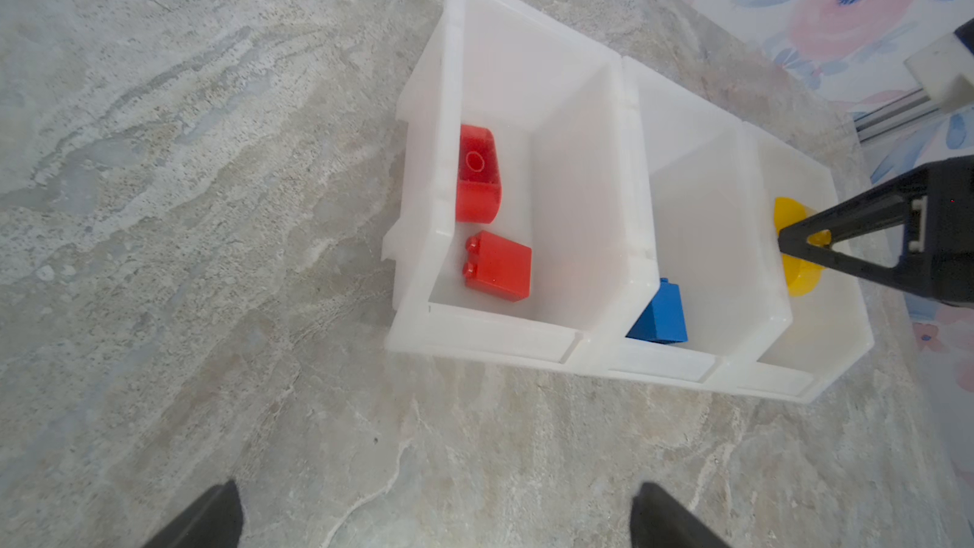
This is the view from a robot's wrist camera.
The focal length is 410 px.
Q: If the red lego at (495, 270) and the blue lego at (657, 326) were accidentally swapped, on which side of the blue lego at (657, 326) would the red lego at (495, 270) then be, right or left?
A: Right
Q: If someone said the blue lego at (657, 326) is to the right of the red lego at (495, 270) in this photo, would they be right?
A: Yes
